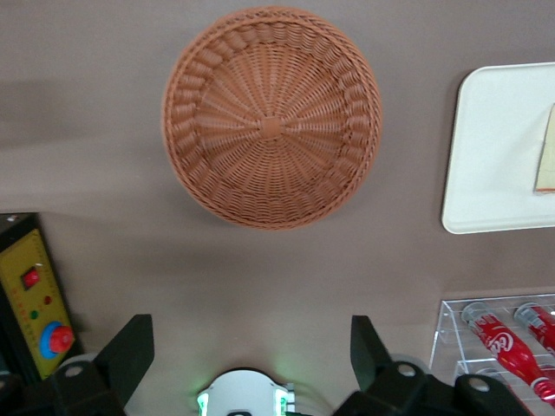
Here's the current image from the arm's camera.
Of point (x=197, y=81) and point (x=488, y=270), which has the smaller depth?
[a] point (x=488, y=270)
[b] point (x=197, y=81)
b
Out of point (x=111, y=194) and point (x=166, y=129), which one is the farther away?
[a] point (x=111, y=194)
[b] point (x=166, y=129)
a
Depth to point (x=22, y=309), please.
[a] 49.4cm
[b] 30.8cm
a
